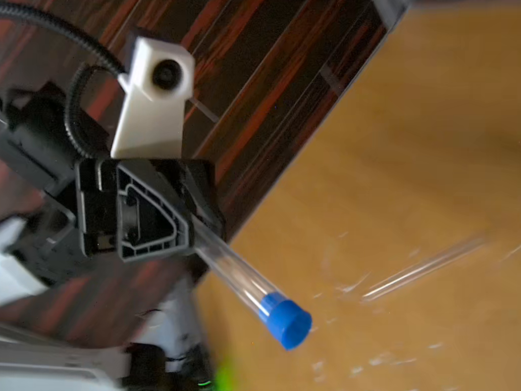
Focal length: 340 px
**will need to grip the blue stopper at pixel <287, 322>, how wide is it**
I'd put it at 1.5 centimeters.

**What does the blue stopper at pixel <287, 322> measure lengthwise?**
2.3 centimeters end to end.

